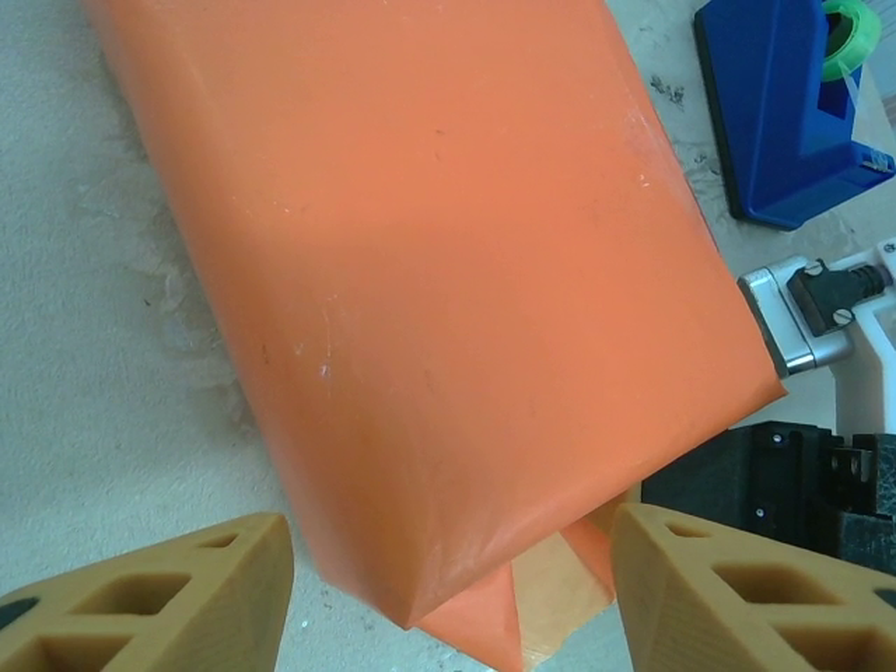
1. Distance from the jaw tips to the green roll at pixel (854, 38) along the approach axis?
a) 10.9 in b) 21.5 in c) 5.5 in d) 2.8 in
a) 10.9 in
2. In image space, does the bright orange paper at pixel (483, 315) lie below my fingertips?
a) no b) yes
a) no
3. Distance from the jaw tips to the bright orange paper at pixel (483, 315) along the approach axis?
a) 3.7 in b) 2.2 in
b) 2.2 in
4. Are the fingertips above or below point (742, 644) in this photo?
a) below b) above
b) above
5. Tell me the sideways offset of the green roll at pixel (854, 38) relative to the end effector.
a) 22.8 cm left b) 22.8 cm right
b) 22.8 cm right
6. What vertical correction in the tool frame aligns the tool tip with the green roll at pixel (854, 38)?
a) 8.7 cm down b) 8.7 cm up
b) 8.7 cm up
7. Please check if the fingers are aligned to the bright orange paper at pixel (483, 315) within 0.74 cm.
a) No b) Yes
a) No
